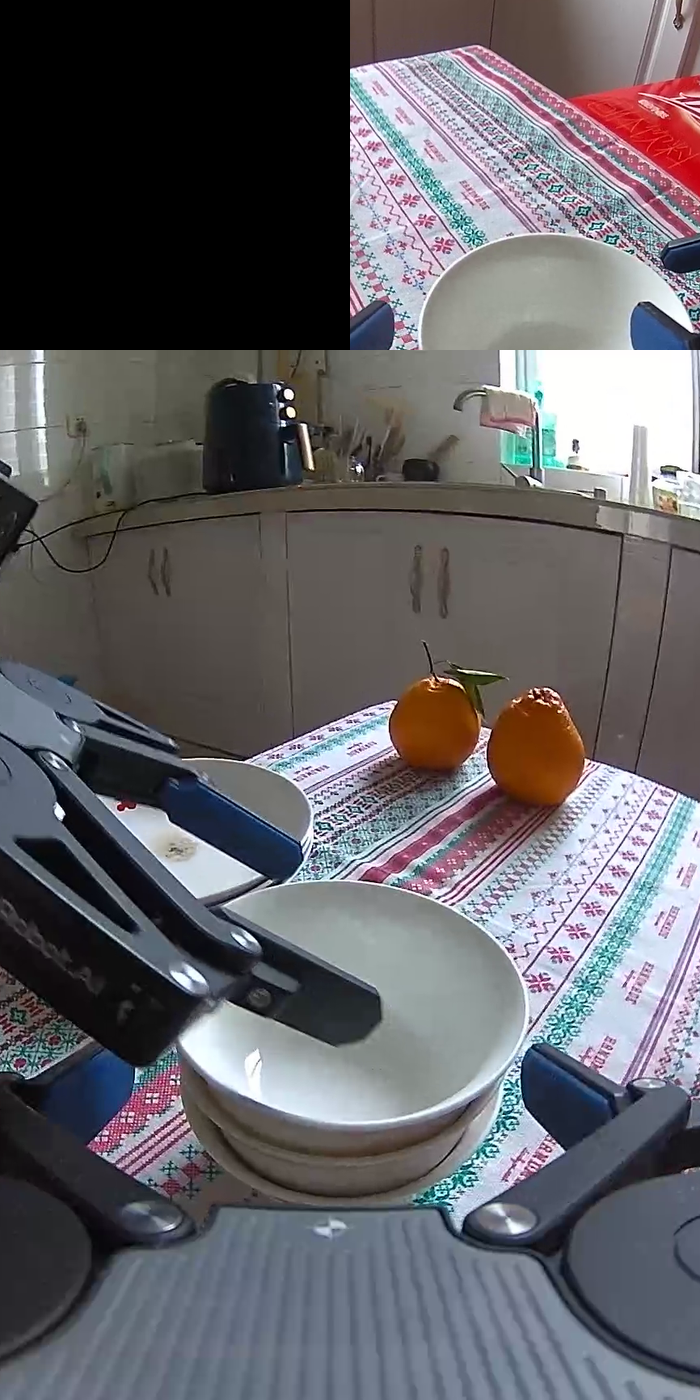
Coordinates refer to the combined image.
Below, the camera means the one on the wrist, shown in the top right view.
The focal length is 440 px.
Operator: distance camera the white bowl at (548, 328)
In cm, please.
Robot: 20.3 centimeters
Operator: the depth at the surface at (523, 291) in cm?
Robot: 20.5 centimeters
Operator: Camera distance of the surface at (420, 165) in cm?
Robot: 38.4 centimeters
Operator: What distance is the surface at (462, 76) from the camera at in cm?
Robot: 54.1 centimeters
